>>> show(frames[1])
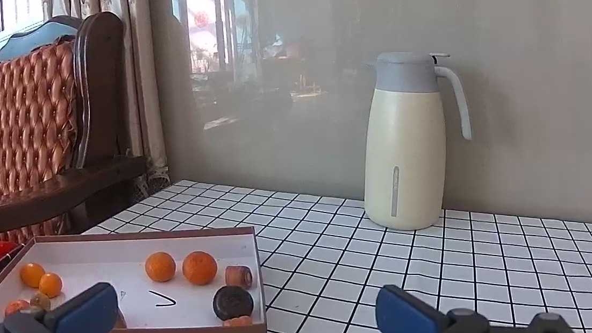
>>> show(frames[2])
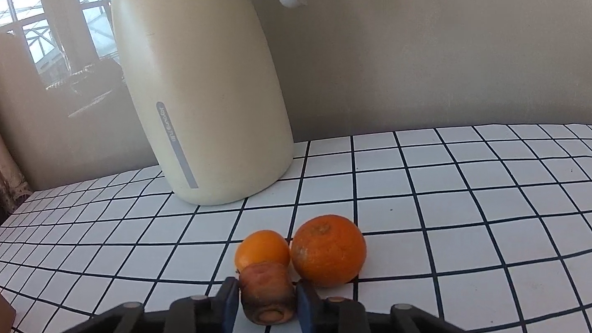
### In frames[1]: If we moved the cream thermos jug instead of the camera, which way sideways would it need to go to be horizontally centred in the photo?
left

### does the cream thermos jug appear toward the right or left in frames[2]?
left

